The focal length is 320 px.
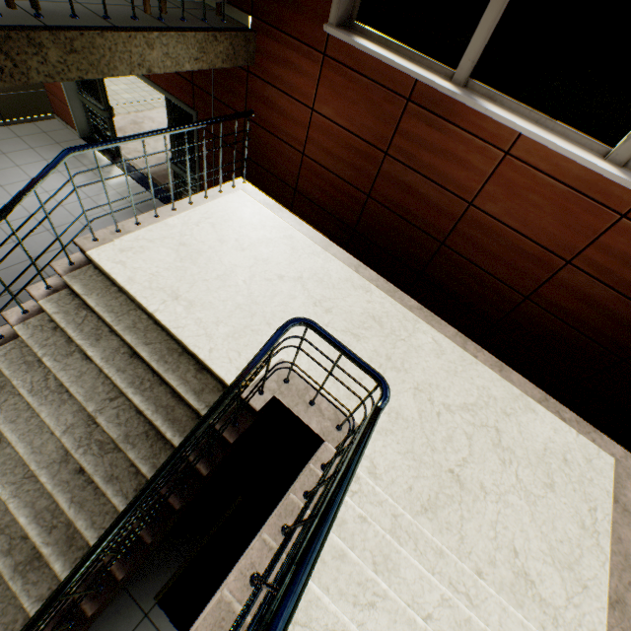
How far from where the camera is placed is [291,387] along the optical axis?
9.64ft

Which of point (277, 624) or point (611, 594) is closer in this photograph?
point (277, 624)

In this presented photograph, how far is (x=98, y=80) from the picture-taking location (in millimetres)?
6043

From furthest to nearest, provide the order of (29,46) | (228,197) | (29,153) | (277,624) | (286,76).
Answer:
(29,153) → (228,197) → (286,76) → (29,46) → (277,624)

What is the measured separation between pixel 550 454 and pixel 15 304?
23.1ft

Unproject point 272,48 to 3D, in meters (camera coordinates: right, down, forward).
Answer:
(-0.46, -2.88, 3.41)

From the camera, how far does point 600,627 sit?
2.38 meters

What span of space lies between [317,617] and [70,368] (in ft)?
9.87

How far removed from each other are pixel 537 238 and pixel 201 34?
3.67m

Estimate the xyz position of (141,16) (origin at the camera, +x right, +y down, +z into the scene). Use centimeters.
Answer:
(-156, -269, 283)

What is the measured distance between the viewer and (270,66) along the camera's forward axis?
11.6 ft

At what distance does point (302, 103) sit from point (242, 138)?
3.89 ft

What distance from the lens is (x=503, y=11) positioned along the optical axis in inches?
93.0

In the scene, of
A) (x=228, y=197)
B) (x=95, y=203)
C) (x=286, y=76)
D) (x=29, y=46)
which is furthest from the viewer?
(x=95, y=203)

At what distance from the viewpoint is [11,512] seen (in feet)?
9.04

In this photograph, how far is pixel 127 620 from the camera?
118 inches

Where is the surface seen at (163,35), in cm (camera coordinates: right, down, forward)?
(-133, -243, 275)

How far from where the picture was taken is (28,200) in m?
5.79

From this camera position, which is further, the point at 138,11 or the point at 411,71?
the point at 138,11

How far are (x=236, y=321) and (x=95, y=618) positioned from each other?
2842 mm

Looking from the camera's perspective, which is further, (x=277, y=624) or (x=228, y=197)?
(x=228, y=197)

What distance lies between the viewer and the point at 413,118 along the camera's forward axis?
9.70 feet

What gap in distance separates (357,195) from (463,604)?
3774 mm
